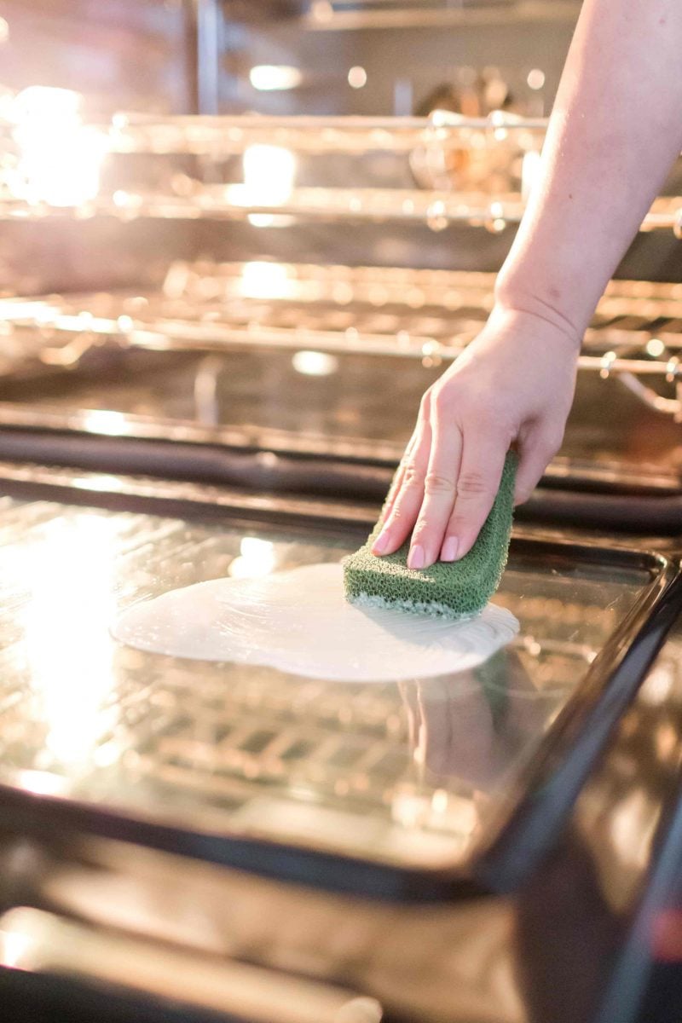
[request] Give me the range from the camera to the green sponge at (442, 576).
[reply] About 888 millimeters.
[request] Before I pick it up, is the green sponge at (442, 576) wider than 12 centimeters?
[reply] No.
